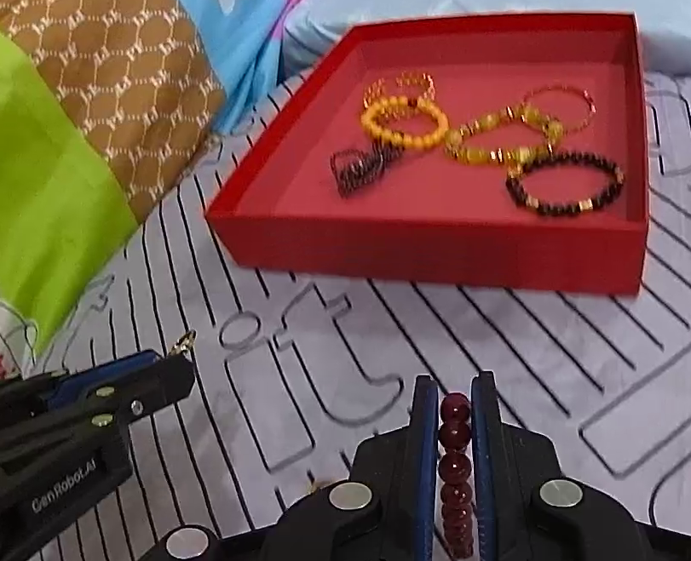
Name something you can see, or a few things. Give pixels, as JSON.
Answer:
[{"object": "dark red bracelet", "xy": [455, 471]}]

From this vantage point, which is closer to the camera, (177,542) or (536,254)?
(177,542)

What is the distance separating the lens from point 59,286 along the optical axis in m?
0.379

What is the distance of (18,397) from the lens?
0.178 m

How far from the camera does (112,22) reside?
38.9 cm

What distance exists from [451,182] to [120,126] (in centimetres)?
27.6

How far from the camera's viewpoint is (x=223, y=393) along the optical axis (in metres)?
0.278

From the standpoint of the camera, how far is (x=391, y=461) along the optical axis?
9.2 centimetres

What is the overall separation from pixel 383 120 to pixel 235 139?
14.4 centimetres

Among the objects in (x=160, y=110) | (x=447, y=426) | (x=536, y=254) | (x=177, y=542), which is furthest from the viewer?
(x=160, y=110)

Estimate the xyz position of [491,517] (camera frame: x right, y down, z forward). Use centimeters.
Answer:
(2.2, 3.8, 7.6)

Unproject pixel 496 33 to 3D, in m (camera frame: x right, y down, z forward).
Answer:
(0.115, -0.200, 0.381)

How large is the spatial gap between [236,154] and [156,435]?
9.81 inches

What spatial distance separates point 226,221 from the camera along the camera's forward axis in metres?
0.299

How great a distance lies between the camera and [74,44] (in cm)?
37.0

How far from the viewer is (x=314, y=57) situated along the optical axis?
0.518 m

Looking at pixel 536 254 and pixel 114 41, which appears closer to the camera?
pixel 536 254

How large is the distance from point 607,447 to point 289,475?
0.468ft
